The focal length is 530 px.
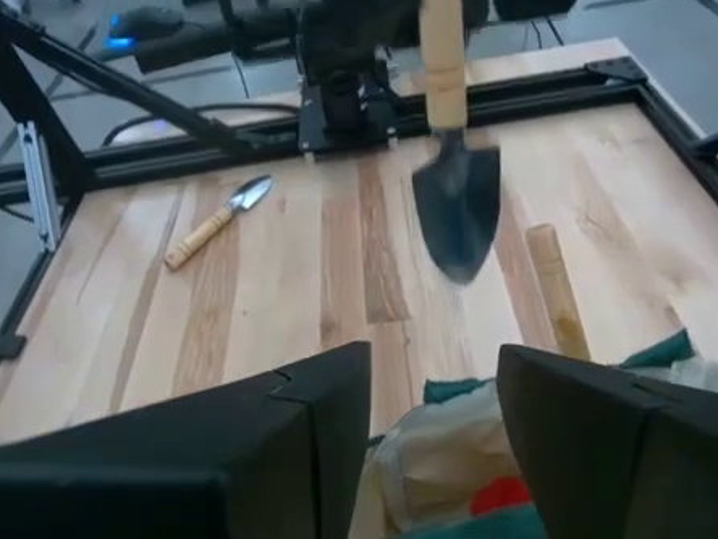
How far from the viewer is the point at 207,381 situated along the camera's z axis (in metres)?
0.466

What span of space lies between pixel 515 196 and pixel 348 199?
186 mm

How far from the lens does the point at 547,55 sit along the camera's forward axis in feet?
2.444

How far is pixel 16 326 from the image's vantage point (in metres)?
0.557

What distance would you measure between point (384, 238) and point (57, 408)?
1.117 feet

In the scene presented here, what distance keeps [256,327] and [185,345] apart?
6.8 centimetres

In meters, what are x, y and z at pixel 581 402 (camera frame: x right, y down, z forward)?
(0.032, 0.019, 0.074)

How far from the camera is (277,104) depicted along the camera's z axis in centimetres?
77.4

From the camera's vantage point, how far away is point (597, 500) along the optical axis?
7.0cm

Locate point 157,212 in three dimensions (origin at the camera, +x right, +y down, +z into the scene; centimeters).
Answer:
(-24.4, -6.9, 65.2)

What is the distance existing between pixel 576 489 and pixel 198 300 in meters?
0.502

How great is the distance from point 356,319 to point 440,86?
0.303m

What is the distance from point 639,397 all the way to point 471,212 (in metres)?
0.164

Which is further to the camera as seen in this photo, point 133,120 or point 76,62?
point 133,120

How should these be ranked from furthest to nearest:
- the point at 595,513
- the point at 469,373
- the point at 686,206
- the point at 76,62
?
the point at 76,62 > the point at 686,206 > the point at 469,373 > the point at 595,513

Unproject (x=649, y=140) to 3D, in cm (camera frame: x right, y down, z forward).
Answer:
(33.5, -14.9, 58.6)

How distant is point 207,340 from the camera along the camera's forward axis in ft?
1.636

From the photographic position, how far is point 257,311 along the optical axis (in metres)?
0.514

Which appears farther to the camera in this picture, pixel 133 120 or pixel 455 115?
pixel 133 120

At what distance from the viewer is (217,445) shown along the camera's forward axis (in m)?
0.045

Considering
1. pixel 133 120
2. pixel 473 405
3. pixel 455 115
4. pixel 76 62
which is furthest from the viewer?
pixel 133 120

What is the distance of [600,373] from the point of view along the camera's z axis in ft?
0.256
